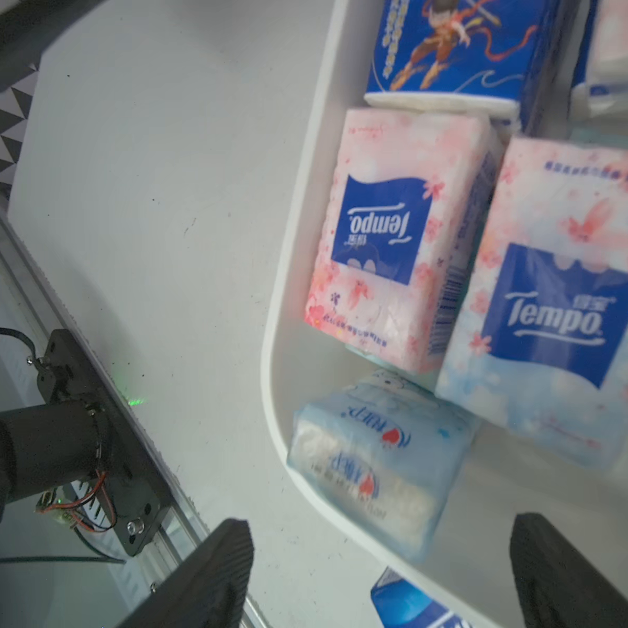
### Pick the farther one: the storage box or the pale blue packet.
the storage box

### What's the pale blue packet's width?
49 millimetres

